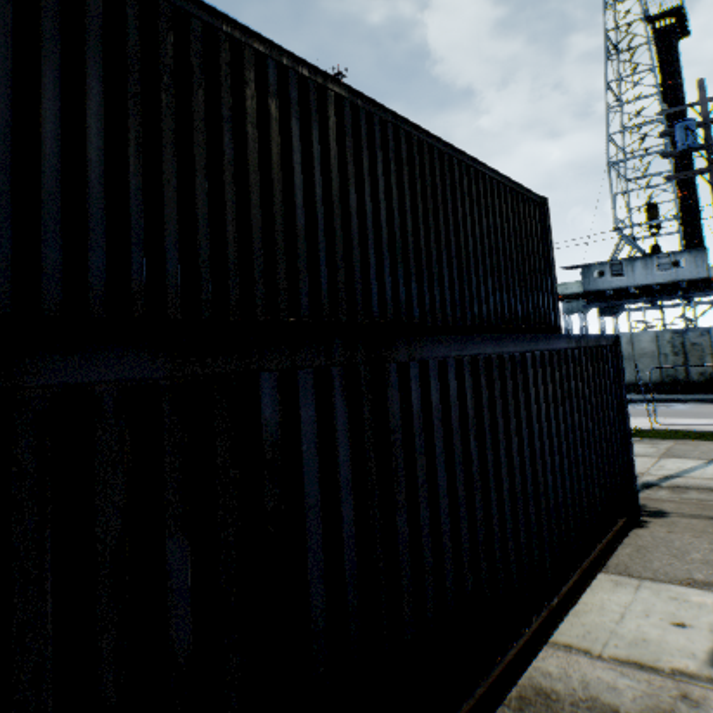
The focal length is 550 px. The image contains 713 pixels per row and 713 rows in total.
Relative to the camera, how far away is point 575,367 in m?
7.43

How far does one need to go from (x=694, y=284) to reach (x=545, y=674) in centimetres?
3444

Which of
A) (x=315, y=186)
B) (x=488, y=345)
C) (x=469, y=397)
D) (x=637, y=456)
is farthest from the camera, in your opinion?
(x=637, y=456)

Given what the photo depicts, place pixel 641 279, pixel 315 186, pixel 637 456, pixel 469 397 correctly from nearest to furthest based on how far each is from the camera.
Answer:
pixel 469 397 → pixel 315 186 → pixel 637 456 → pixel 641 279

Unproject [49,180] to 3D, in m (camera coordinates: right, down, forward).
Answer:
(-1.99, -1.16, 3.48)

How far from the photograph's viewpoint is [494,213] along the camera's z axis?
933 centimetres

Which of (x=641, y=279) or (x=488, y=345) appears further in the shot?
(x=641, y=279)

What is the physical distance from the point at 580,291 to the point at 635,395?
8.49 meters

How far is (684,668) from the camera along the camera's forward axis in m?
5.18

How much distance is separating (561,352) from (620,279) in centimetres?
3121

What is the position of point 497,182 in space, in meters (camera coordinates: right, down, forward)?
(2.52, -3.14, 9.54)

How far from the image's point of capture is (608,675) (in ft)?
16.9

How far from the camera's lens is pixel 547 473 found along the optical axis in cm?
629

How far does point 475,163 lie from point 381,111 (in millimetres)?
2683

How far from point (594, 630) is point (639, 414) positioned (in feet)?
67.1

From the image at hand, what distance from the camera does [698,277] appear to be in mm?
31941

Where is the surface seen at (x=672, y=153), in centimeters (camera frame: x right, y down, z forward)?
(879, -573, 1487)

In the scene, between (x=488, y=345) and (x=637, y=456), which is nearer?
(x=488, y=345)

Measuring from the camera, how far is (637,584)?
694 cm

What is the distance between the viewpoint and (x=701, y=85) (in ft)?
47.2

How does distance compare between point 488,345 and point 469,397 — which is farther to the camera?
point 488,345

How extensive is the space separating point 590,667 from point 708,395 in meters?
27.5

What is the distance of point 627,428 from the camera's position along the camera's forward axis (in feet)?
30.2
